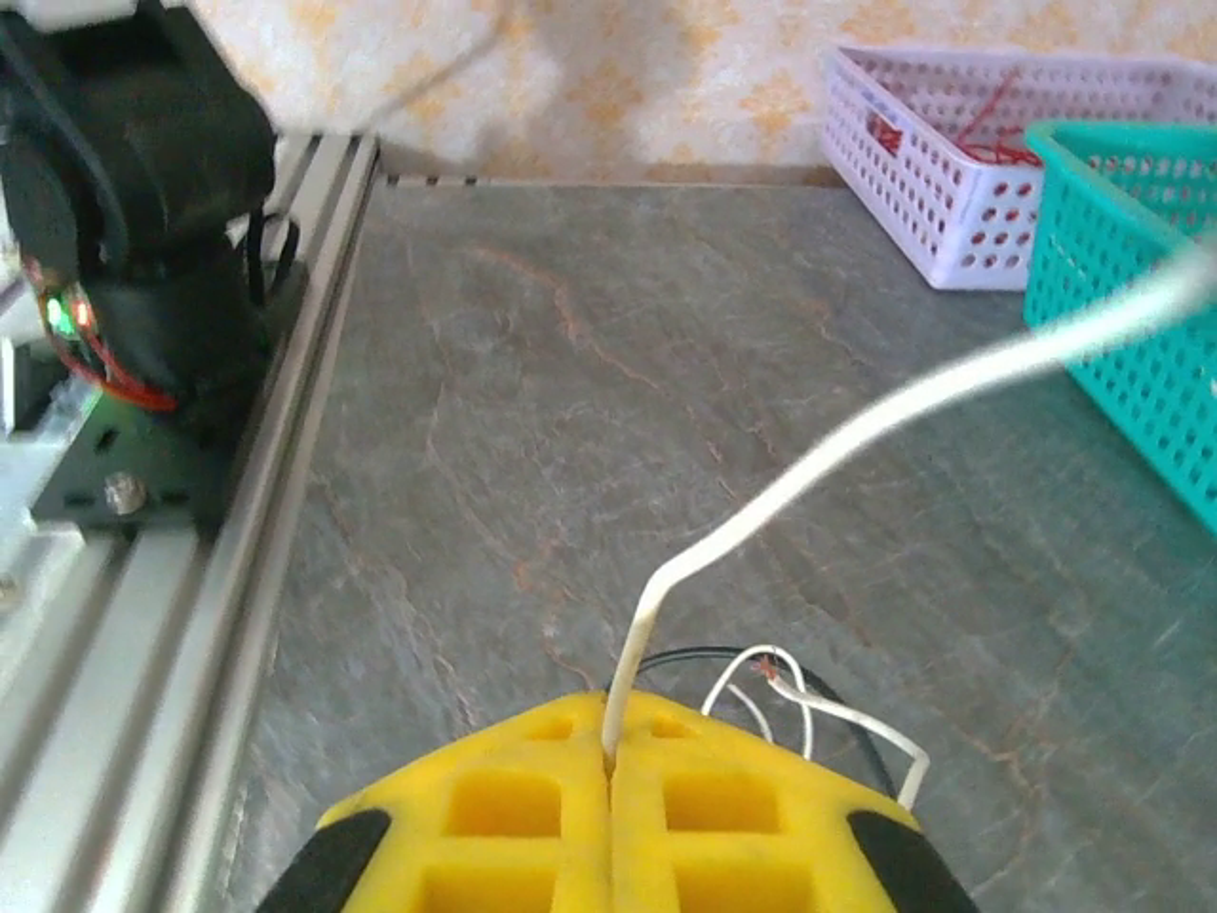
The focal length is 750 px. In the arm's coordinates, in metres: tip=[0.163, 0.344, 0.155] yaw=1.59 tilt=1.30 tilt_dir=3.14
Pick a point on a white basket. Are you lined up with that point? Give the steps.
White basket: pixel (957, 213)
Going straight down, the gripper lands: below the picture
Error right in the picture ≈ 0.205 m
Error up in the picture ≈ 0.365 m
Picture right, in the arm's axes = (cos(yaw), sin(yaw)) = (cos(1.59), sin(1.59)) = (-0.019, 1.000)
Picture up, in the arm's axes = (-sin(yaw), cos(yaw)) = (-1.000, -0.019)
Move = error right · picture right + error up · picture up = 0.205 · (-0.019, 1.000) + 0.365 · (-1.000, -0.019) = (-0.369, 0.198) m
Goal = tip + move = (0.163, 0.344) + (-0.369, 0.198) = (-0.206, 0.542) m
Length of the move = √((-0.369)² + 0.198²) = 0.419 m
Lined up (within 0.02 m)? 0.419 ≥ 0.02, so no
